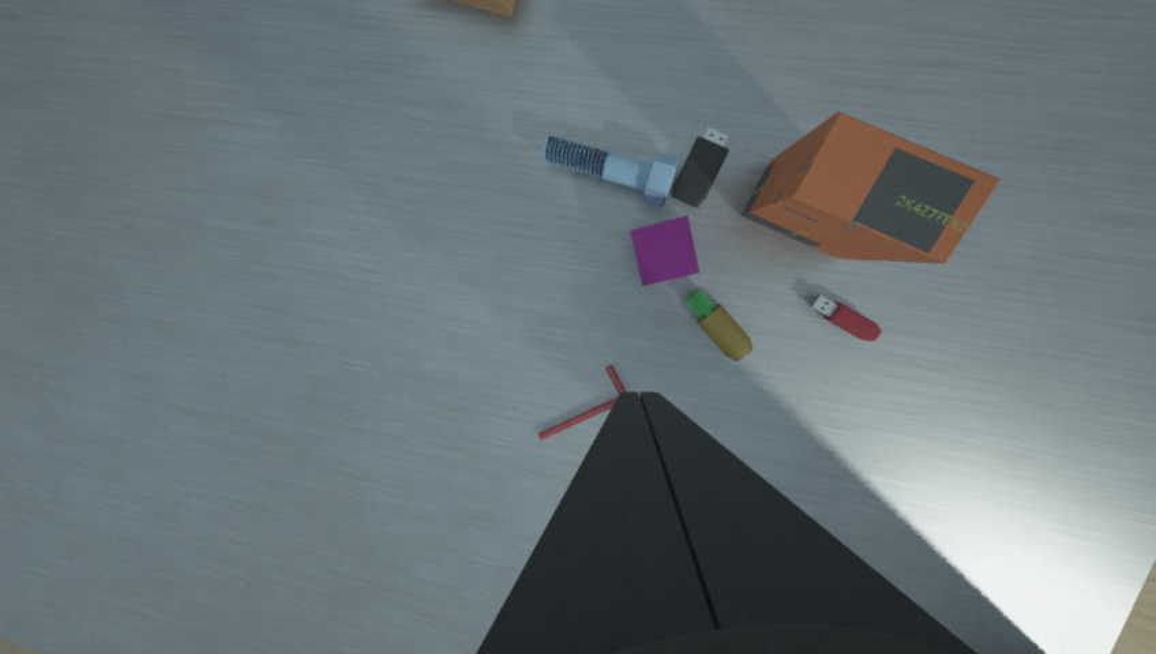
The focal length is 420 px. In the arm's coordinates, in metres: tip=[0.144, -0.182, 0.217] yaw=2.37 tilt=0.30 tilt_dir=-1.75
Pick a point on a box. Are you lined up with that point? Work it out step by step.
Box: at (869, 195)
Spot straight below the gripper: (643, 317)
Offset right in the picture ~ 0.083 m
Offset up in the picture ~ 0.063 m
Picture right, in the arm's axes = (cos(yaw), sin(yaw)) = (cos(2.37), sin(2.37)) = (-0.717, 0.697)
Picture up, in the arm's axes = (-sin(yaw), cos(yaw)) = (-0.697, -0.717)
Move = offset right * picture right + offset up * picture up = 0.083 * (-0.717, 0.697) + 0.063 * (-0.697, -0.717) = (-0.103, 0.013) m
Goal = tip + move = (0.144, -0.182) + (-0.103, 0.013) = (0.041, -0.169) m
Distance to move = sqrt((-0.103)**2 + 0.013**2) = 0.104 m
Lined up (within 0.02 m)? 0.104 >= 0.02, so no
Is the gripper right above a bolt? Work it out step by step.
Bolt: at (615, 166)
Spot straight below the gripper: (643, 317)
Offset right in the picture ~ -0.018 m
Offset up in the picture ~ 0.089 m
Picture right, in the arm's axes = (cos(yaw), sin(yaw)) = (cos(2.37), sin(2.37)) = (-0.717, 0.697)
Picture up, in the arm's axes = (-sin(yaw), cos(yaw)) = (-0.697, -0.717)
Move = offset right * picture right + offset up * picture up = -0.018 * (-0.717, 0.697) + 0.089 * (-0.697, -0.717) = (-0.049, -0.076) m
Goal = tip + move = (0.144, -0.182) + (-0.049, -0.076) = (0.095, -0.258) m
Distance to move = sqrt((-0.049)**2 + (-0.076)**2) = 0.090 m
Lined up (within 0.02 m)? 0.090 >= 0.02, so no
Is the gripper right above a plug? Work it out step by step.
Plug: at (720, 326)
Spot straight below the gripper: (643, 317)
Offset right in the picture ~ 0.046 m
Offset up in the picture ~ -0.003 m
Picture right, in the arm's axes = (cos(yaw), sin(yaw)) = (cos(2.37), sin(2.37)) = (-0.717, 0.697)
Picture up, in the arm's axes = (-sin(yaw), cos(yaw)) = (-0.697, -0.717)
Move = offset right * picture right + offset up * picture up = 0.046 * (-0.717, 0.697) + (-0.003) * (-0.697, -0.717) = (-0.031, 0.034) m
Goal = tip + move = (0.144, -0.182) + (-0.031, 0.034) = (0.113, -0.148) m
Distance to move = sqrt((-0.031)**2 + 0.034**2) = 0.046 m
Lined up (within 0.02 m)? 0.046 >= 0.02, so no
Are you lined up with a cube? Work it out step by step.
Cube: at (664, 251)
Spot straight below the gripper: (643, 317)
Offset right in the picture ~ 0.010 m
Offset up in the picture ~ 0.041 m
Picture right, in the arm's axes = (cos(yaw), sin(yaw)) = (cos(2.37), sin(2.37)) = (-0.717, 0.697)
Picture up, in the arm's axes = (-sin(yaw), cos(yaw)) = (-0.697, -0.717)
Move = offset right * picture right + offset up * picture up = 0.010 * (-0.717, 0.697) + 0.041 * (-0.697, -0.717) = (-0.036, -0.022) m
Goal = tip + move = (0.144, -0.182) + (-0.036, -0.022) = (0.108, -0.204) m
Distance to move = sqrt((-0.036)**2 + (-0.022)**2) = 0.042 m
Lined up (within 0.02 m)? 0.042 >= 0.02, so no
